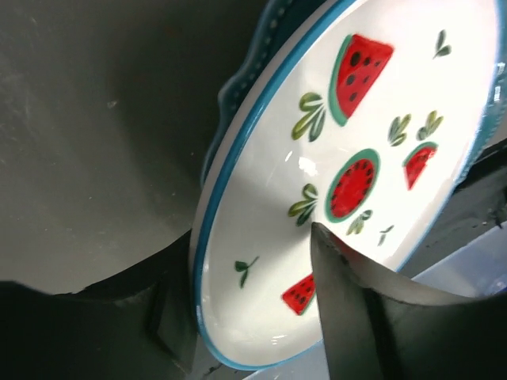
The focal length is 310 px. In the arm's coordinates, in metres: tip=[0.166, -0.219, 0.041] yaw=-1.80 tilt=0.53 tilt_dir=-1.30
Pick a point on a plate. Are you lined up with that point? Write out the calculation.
Plate: pixel (354, 131)
Where the gripper would land: (259, 230)
Offset right in the picture ~ 0.044 m
Offset up in the picture ~ 0.044 m
Picture right, in the arm's axes = (cos(yaw), sin(yaw)) = (cos(-1.80), sin(-1.80)) = (-0.227, -0.974)
Picture up, in the arm's axes = (-sin(yaw), cos(yaw)) = (0.974, -0.227)
Move = offset right * picture right + offset up * picture up = 0.044 * (-0.227, -0.974) + 0.044 * (0.974, -0.227) = (0.033, -0.053) m
Target = tip + move = (0.166, -0.219) + (0.033, -0.053) = (0.199, -0.272) m
Distance to move = sqrt(0.033**2 + (-0.053)**2) = 0.062 m
Lined up (within 0.02 m)? 0.062 >= 0.02, so no
